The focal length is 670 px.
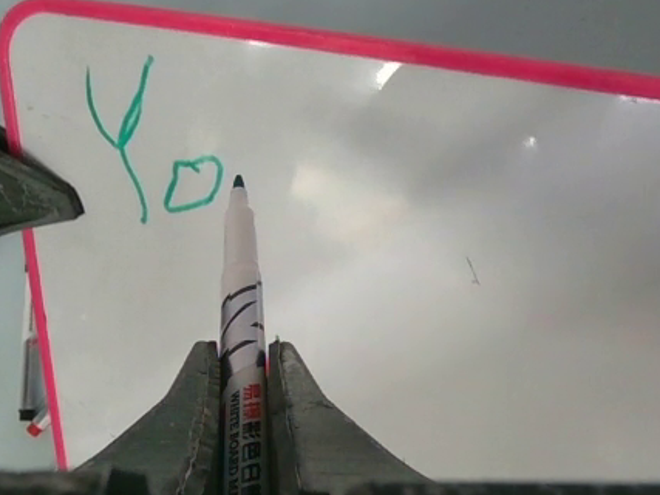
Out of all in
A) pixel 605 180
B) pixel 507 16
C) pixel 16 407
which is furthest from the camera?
pixel 507 16

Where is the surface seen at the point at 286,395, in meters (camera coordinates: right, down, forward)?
(-0.007, 0.023, 0.104)

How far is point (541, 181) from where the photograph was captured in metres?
0.222

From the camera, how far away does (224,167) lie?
252mm

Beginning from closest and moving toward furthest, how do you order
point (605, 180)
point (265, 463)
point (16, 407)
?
point (265, 463) → point (605, 180) → point (16, 407)

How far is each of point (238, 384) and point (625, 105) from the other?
163 mm

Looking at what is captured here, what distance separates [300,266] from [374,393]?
58 mm

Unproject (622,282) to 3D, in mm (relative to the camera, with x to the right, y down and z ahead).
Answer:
(91, 11, 221)

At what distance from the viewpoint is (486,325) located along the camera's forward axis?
236mm

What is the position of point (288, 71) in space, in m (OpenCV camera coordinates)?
(-0.015, -0.061, 0.234)

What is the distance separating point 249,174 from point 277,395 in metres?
0.154

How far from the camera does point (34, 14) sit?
0.803ft

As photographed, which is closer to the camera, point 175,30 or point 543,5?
point 175,30

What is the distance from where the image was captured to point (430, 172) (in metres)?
0.229

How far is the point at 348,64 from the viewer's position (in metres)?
0.229

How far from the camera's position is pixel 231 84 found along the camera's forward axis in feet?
0.787

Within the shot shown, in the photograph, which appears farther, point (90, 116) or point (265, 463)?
point (90, 116)

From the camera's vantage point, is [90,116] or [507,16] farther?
[507,16]

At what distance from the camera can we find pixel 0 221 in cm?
26.7

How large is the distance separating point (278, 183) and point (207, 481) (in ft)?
0.590

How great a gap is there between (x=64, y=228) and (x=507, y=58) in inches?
7.54

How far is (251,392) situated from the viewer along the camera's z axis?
0.107 meters

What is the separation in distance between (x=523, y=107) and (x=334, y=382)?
0.123 m
